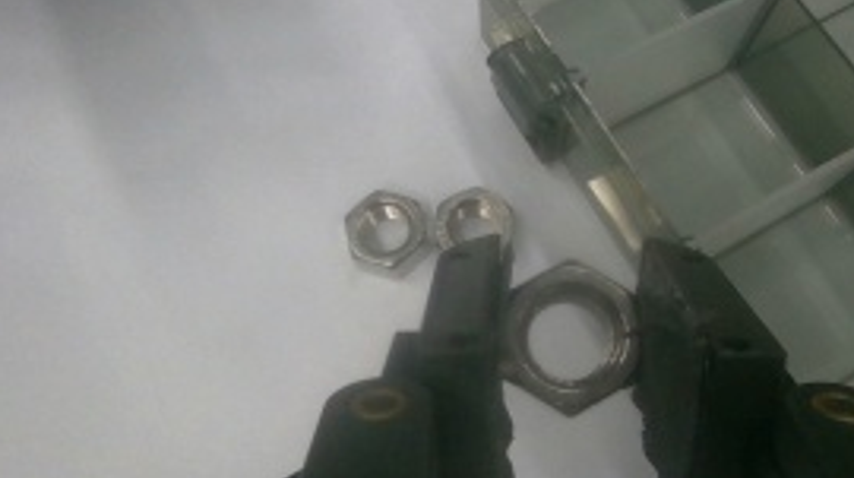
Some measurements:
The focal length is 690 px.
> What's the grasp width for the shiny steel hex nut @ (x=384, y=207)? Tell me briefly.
I'd estimate 2.1 cm.
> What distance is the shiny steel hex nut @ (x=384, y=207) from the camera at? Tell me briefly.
It's about 18.7 cm away.
